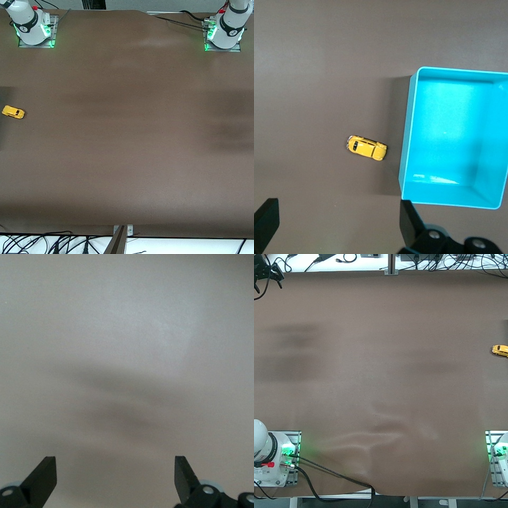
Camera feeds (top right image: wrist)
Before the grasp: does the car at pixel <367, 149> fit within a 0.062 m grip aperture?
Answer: yep
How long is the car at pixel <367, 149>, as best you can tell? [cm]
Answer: about 10.9 cm
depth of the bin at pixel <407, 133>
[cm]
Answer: about 49.8 cm
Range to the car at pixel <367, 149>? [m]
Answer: about 0.548 m
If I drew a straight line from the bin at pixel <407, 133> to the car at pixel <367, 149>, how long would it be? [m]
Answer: about 0.115 m
